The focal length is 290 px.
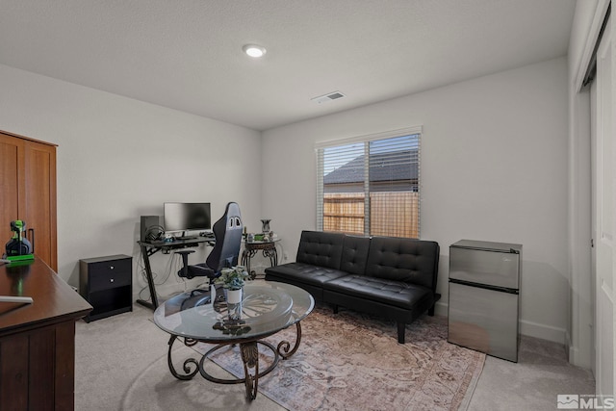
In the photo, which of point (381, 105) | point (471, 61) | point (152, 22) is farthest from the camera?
point (381, 105)

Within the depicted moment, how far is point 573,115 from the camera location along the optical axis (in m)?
2.37

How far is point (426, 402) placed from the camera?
1877 millimetres

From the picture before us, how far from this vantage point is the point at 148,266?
3586 millimetres

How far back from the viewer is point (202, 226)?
13.9ft

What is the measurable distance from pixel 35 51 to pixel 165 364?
294 cm

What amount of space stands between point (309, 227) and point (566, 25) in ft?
11.8

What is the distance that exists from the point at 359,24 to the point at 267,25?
70 centimetres

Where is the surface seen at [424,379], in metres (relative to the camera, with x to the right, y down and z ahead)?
(0.84, 1.26, 2.12)

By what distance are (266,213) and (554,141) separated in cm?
411

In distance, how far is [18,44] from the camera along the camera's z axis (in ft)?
8.21

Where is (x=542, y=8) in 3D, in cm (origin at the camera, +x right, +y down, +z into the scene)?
(162, -137, 204)

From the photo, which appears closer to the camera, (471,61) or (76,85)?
(471,61)

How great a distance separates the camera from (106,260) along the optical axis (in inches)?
130

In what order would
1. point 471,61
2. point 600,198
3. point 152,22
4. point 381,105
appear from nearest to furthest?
point 600,198 < point 152,22 < point 471,61 < point 381,105

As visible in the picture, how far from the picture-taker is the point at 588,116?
226 centimetres

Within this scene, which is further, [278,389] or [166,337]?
[166,337]

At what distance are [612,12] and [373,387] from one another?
2.28 meters

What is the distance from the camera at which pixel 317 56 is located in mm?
2691

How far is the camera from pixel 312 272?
3611 millimetres

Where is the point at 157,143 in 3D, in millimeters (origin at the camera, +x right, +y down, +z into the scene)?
(-2076, -849, 4055)

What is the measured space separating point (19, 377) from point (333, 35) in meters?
2.65

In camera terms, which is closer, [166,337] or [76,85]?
[166,337]
